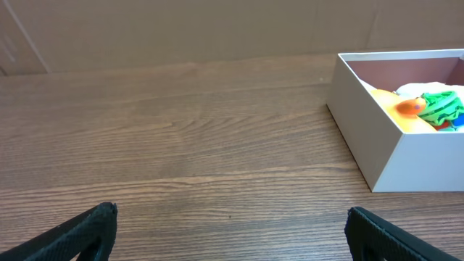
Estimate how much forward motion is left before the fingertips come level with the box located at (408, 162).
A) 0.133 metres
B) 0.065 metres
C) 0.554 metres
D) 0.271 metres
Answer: A) 0.133 metres
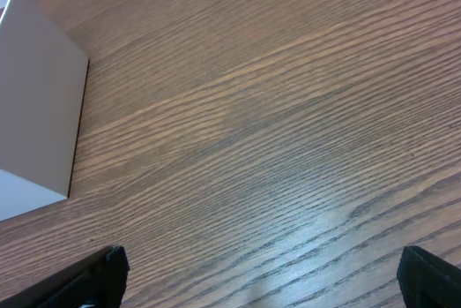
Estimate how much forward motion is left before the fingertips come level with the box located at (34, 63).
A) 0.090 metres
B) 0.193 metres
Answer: B) 0.193 metres
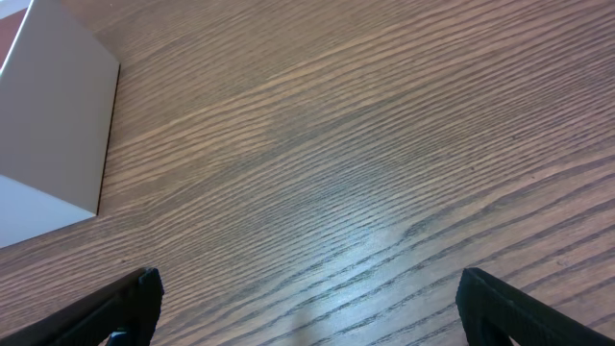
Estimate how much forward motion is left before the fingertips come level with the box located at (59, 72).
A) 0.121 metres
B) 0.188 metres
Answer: B) 0.188 metres
